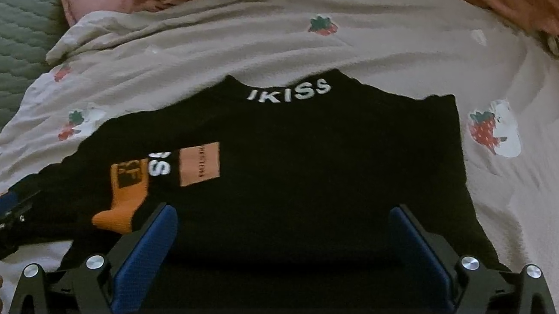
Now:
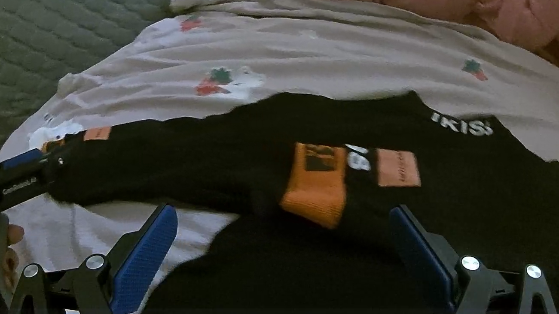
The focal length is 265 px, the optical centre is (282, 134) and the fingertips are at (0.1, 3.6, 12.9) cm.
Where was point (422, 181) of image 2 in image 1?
[221, 171]
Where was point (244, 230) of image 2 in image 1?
[75, 250]
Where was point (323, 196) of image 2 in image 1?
[121, 209]
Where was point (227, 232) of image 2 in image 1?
[68, 254]
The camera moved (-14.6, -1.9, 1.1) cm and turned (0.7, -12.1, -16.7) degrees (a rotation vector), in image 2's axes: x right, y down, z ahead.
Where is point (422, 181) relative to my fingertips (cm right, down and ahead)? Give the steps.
In image 1: (221, 171)
Lens distortion: too large to triangulate
Estimated depth ≈ 22.8 cm
Right of the camera ≈ 13.6 cm
Down from the camera ≈ 4.6 cm
Offset = (right, down, depth) - fingertips = (13.6, 4.6, 22.8) - (0.1, 3.6, 12.9) = (13.5, 1.0, 9.9) cm
Between the fingers? no
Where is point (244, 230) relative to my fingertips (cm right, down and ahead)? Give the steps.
In image 1: (75, 250)
Lens distortion: too large to triangulate
Estimated depth ≈ 19.9 cm
Right of the camera ≈ -3.0 cm
Down from the camera ≈ 7.7 cm
Offset = (right, down, depth) - fingertips = (-3.0, 7.7, 19.9) - (0.1, 3.6, 12.9) = (-3.1, 4.1, 7.0) cm
Between the fingers? no
